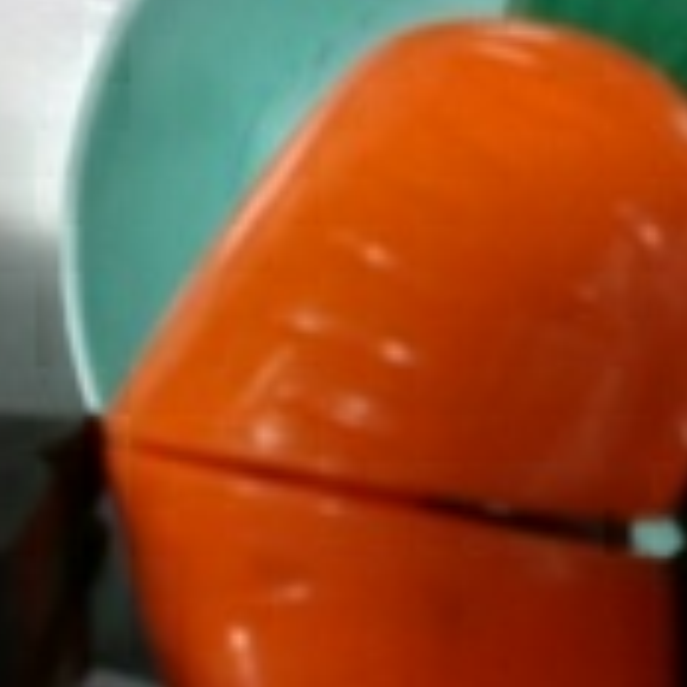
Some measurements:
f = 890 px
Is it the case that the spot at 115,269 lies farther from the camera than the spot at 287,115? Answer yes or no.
no
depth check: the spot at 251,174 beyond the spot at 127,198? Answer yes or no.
yes
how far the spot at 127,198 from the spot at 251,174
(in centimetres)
2.9
